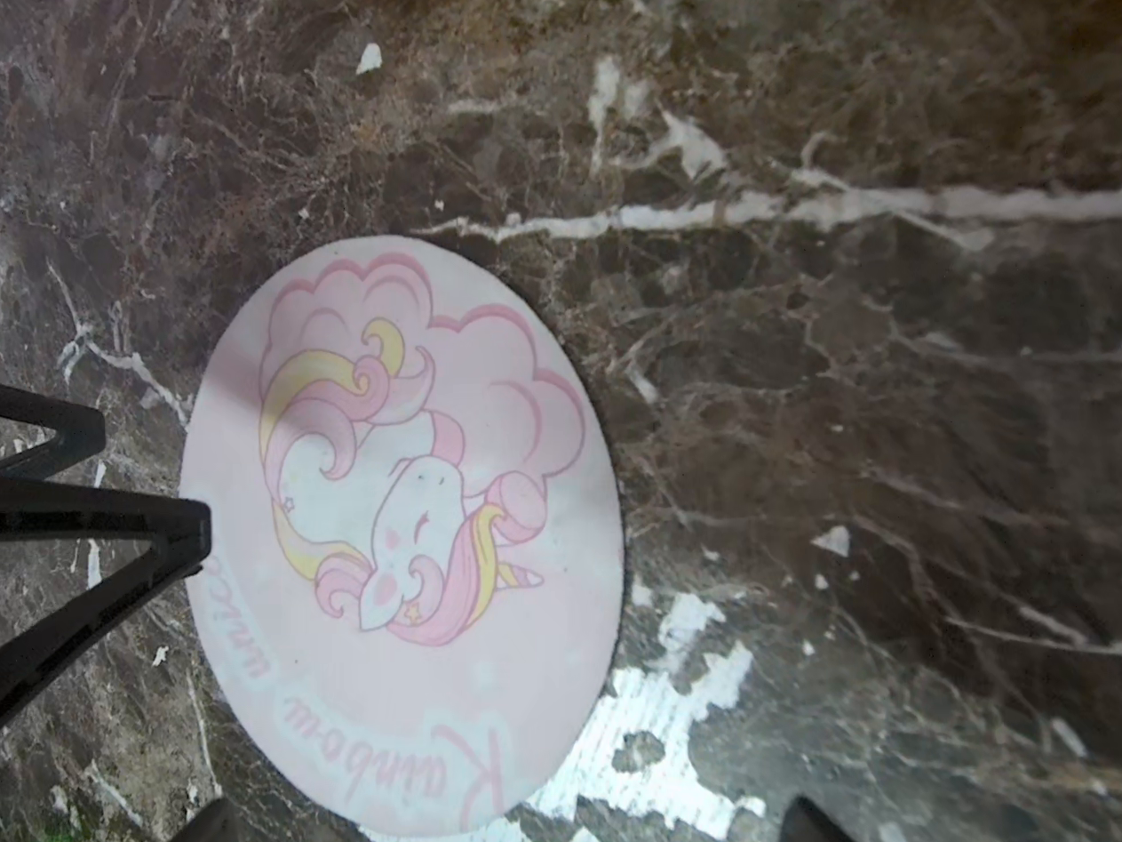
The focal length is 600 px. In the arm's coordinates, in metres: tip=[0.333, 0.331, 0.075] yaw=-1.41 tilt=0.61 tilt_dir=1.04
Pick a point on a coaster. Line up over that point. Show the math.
Coaster: pixel (406, 591)
Where the gripper would land: (647, 620)
Offset right in the picture ~ -0.077 m
Offset up in the picture ~ -0.006 m (as if seen from straight overhead; perspective puts the point's pixel above the landing spot)
Picture right, in the arm's axes = (cos(yaw), sin(yaw)) = (cos(-1.41), sin(-1.41)) = (0.160, -0.987)
Picture up, in the arm's axes = (-sin(yaw), cos(yaw)) = (0.987, 0.160)
Move = offset right * picture right + offset up * picture up = -0.077 * (0.160, -0.987) + (-0.006) * (0.987, 0.160) = (-0.018, 0.075) m
New position = tip + move = (0.333, 0.331) + (-0.018, 0.075) = (0.315, 0.406) m
Distance to move = sqrt((-0.018)**2 + 0.075**2) = 0.077 m
Lined up before the move (within 0.02 m)? 0.077 >= 0.02, so no
